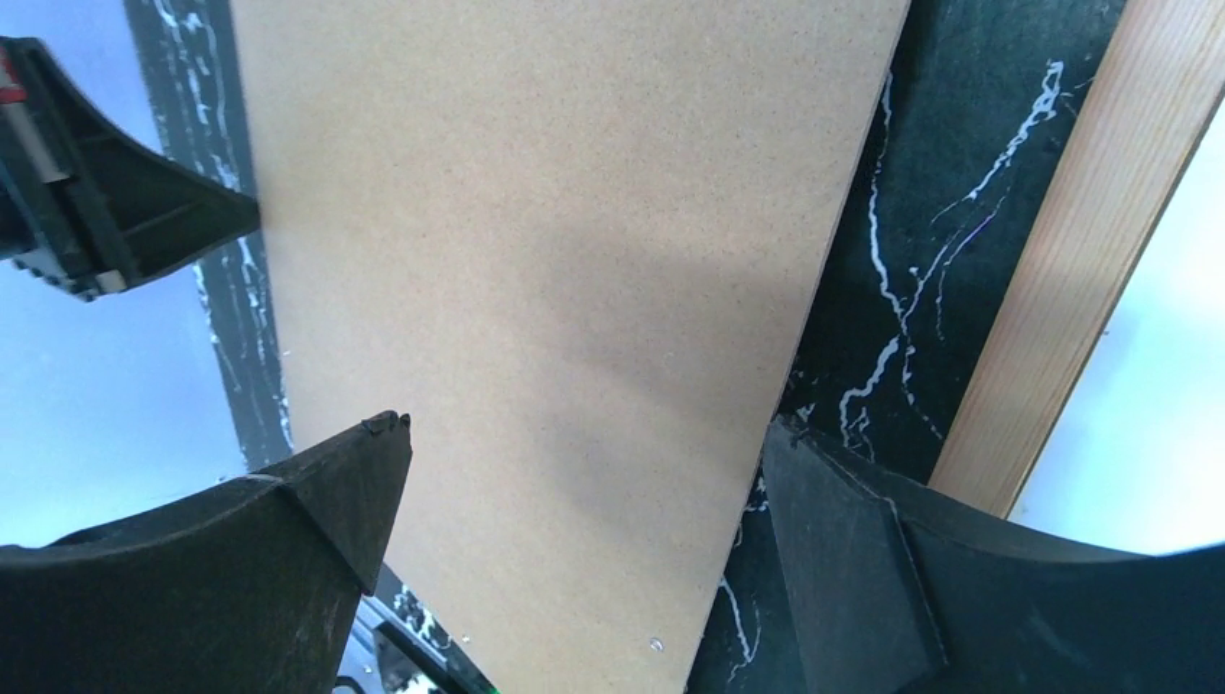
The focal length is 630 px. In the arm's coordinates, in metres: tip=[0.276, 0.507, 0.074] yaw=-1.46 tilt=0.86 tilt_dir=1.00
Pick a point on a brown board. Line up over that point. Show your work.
Brown board: at (555, 169)
Going straight down, the gripper lands at: (704, 364)
Error right in the picture ~ -0.058 m
Error up in the picture ~ 0.053 m
Picture right, in the arm's axes = (cos(yaw), sin(yaw)) = (cos(-1.46), sin(-1.46)) = (0.111, -0.994)
Picture up, in the arm's axes = (-sin(yaw), cos(yaw)) = (0.994, 0.111)
Move = error right * picture right + error up * picture up = -0.058 * (0.111, -0.994) + 0.053 * (0.994, 0.111) = (0.046, 0.064) m
New position = tip + move = (0.276, 0.507) + (0.046, 0.064) = (0.322, 0.571) m
Length of the move = sqrt(0.046**2 + 0.064**2) = 0.079 m
Lined up already (within 0.02 m)? 0.079 >= 0.02, so no
